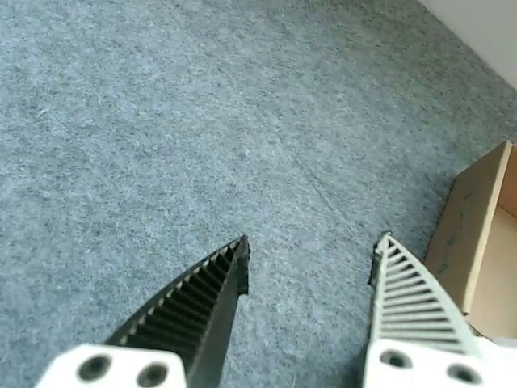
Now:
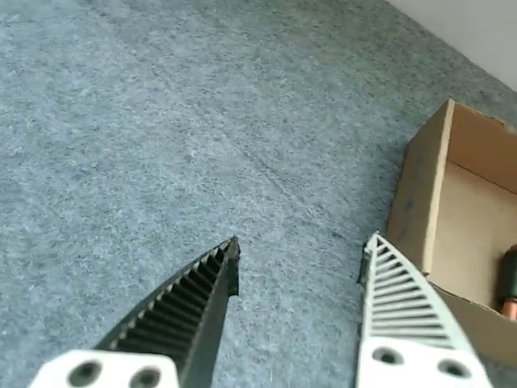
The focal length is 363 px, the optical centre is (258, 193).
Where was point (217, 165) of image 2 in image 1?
[268, 167]
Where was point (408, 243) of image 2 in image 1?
[448, 279]
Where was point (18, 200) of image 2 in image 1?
[85, 169]
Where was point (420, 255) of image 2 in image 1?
[461, 295]
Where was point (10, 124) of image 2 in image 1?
[83, 96]
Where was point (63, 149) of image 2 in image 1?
[129, 128]
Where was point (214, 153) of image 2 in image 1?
[267, 155]
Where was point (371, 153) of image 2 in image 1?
[418, 181]
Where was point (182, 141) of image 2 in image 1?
[238, 138]
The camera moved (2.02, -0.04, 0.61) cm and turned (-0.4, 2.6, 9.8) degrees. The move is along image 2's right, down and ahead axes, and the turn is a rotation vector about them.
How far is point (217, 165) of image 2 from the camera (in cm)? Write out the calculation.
In image 1: (268, 167)
Lens distortion: small
Corrected for the turn = (268, 167) rotated by (0.4, -2.6, -9.8) degrees = (247, 165)
Disparity in x = 247 - 217 = 30 px
Pixels from centre = 247 - 258 = -11 px
Depth = (focal length × move right - pixels from centre × move ahead) / disparity = (363 × 2.02 - (-11) × 0.61) / 30 = (733.26 - (-6.71)) / 30 = 739.97 / 30 = 24.7 cm
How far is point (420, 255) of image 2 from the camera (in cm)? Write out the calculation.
In image 1: (461, 295)
Lens distortion: small
Corrected for the turn = (461, 295) rotated by (0.4, -2.6, -9.8) degrees = (453, 256)
Disparity in x = 453 - 420 = 33 px
Pixels from centre = 453 - 258 = 195 px
Depth = (focal length × move right - pixels from centre × move ahead) / disparity = (363 × 2.02 - 195 × 0.61) / 33 = (733.26 - 118.95) / 33 = 614.31 / 33 = 18.6 cm
